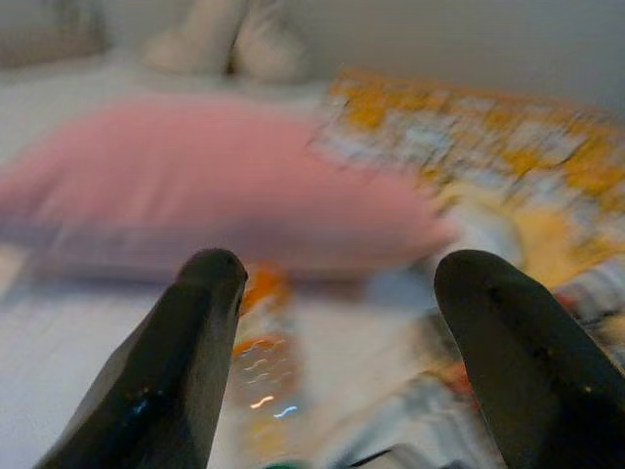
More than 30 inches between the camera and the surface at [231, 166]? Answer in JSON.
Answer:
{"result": false}
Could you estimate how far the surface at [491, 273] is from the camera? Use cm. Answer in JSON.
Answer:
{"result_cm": 8.5}
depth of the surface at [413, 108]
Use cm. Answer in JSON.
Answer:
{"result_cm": 102.1}
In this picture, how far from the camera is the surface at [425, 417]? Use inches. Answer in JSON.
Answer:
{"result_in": 10.0}
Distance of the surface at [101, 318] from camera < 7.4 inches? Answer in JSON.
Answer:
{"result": false}
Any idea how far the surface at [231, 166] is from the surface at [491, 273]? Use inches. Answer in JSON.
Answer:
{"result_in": 10.6}
